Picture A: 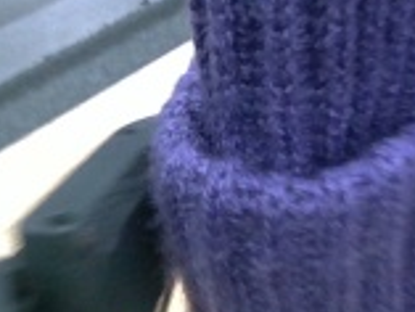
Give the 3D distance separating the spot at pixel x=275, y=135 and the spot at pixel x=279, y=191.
1.6 centimetres
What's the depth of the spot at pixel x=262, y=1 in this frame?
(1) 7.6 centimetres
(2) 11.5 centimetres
(1)
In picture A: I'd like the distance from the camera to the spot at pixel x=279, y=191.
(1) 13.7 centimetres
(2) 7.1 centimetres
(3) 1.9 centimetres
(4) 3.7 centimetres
(2)
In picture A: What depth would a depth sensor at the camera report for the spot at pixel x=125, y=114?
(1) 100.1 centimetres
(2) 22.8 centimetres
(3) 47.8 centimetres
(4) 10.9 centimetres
(3)
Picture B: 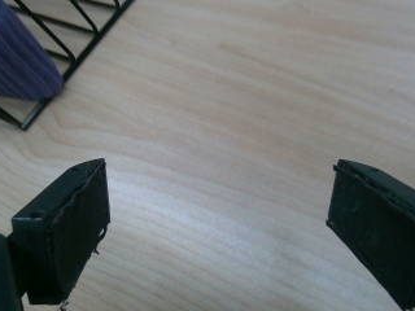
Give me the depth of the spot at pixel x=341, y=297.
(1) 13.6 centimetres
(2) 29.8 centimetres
(1)
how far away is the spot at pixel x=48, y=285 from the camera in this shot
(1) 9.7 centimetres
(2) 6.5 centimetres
(2)
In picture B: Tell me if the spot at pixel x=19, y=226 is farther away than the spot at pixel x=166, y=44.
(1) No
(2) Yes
(1)
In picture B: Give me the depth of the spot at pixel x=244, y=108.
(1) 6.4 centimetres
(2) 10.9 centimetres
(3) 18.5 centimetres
(3)
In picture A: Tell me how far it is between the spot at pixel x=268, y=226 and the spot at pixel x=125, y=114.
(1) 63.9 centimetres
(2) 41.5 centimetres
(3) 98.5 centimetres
(2)
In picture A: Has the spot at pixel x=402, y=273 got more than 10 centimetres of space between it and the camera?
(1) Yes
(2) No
(2)
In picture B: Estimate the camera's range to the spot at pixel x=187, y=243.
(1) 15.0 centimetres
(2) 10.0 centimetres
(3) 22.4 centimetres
(1)
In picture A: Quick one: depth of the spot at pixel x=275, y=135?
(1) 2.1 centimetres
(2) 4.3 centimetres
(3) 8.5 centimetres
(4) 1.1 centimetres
(3)
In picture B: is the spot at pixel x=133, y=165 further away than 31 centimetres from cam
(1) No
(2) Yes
(1)
